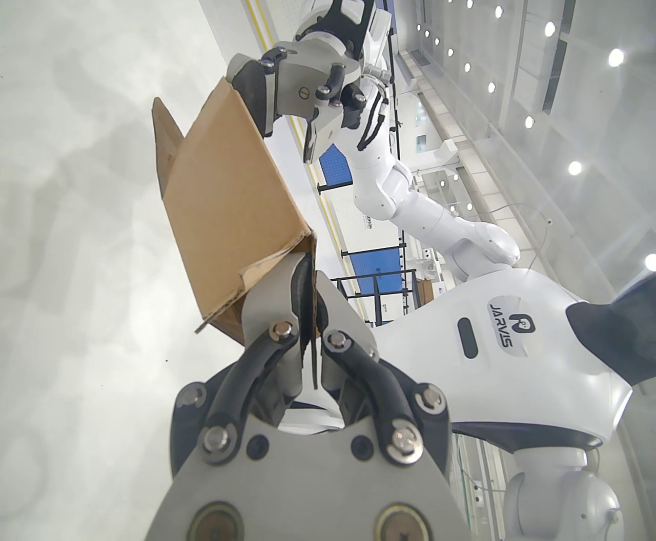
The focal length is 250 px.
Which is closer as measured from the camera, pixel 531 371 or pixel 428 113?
pixel 531 371

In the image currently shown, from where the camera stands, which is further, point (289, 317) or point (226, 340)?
point (226, 340)

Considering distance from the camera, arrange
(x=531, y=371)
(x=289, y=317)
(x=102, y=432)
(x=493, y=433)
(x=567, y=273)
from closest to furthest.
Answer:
(x=289, y=317)
(x=102, y=432)
(x=531, y=371)
(x=493, y=433)
(x=567, y=273)

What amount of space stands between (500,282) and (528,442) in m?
0.249

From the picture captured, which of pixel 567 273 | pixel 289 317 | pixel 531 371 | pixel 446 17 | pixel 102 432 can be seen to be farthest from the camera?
pixel 446 17

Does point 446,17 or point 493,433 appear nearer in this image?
point 493,433

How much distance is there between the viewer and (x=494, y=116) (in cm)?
452.7

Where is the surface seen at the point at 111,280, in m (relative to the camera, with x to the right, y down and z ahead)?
(-0.213, 0.006, 0.251)

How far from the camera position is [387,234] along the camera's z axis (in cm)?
406.5

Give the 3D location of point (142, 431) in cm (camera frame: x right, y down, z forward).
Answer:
(-19.2, 17.6, 26.2)

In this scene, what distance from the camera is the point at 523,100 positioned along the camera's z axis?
150.67 inches

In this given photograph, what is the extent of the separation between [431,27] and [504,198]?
4558 millimetres

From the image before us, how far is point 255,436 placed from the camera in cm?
6.0

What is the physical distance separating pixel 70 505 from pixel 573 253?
5352 mm

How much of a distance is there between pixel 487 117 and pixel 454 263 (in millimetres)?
6110

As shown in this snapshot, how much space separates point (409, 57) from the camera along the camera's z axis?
19.499 ft

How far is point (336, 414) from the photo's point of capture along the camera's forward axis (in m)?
0.552

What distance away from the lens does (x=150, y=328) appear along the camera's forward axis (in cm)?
29.1

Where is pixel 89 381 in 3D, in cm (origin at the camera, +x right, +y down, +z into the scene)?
(-21.1, 10.1, 21.8)

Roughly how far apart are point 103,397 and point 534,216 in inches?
226.46

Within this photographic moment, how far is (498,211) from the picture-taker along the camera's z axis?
4643 mm

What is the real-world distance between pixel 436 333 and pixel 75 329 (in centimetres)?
50.5

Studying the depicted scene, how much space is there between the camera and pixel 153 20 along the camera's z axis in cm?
32.0
